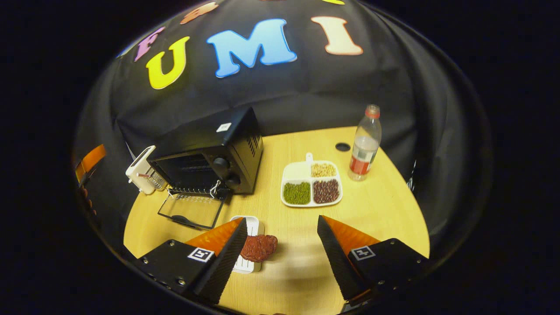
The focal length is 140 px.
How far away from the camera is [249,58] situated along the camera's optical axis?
1.272 ft

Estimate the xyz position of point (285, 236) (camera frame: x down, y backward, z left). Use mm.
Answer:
(186, -263, -10)

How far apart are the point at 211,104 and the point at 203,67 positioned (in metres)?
0.208

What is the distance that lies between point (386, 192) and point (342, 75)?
1.606ft

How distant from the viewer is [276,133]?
1.928 ft

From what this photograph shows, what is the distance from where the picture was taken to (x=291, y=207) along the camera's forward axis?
321 millimetres

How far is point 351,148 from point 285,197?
29.8 cm

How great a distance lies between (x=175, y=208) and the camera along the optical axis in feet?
1.209

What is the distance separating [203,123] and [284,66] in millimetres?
370

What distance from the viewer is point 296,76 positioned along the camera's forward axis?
1.430 ft

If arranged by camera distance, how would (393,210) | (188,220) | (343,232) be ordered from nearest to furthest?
1. (343,232)
2. (393,210)
3. (188,220)

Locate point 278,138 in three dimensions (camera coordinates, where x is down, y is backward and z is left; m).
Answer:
(-0.106, -0.572, 0.008)

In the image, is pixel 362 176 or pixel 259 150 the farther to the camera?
pixel 259 150

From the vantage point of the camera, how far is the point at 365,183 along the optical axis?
32.1cm

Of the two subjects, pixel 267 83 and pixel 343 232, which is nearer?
pixel 343 232

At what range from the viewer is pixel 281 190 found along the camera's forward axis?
1.139 feet

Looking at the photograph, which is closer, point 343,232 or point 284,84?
point 343,232

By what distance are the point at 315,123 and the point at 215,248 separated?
1.855 ft

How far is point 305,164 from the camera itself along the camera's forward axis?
1.351 ft

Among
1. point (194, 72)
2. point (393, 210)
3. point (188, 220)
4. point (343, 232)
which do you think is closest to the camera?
point (343, 232)

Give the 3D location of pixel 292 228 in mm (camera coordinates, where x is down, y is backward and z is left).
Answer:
(169, -277, -25)

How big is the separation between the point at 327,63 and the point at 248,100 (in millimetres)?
362

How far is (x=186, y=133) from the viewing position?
0.357 metres
